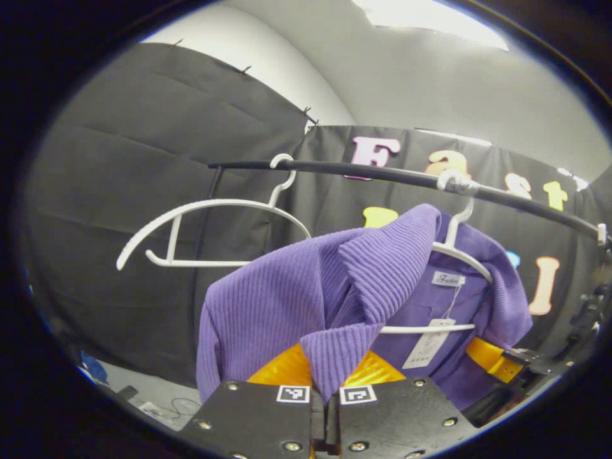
How much distance separates the camera from point 427,159?
It's 93.7cm away.
Which one's further back, point 264,350 or point 169,231?
It would be point 169,231.
depth of point 407,243
Around 12.8cm.
what is distance of point 257,199 to the camera
Depth: 108.9cm.
What's the distance to point 159,176 from the camera position?
About 67.4cm.
What's the camera's distance to point 287,294?
Somewhere near 14.0cm.
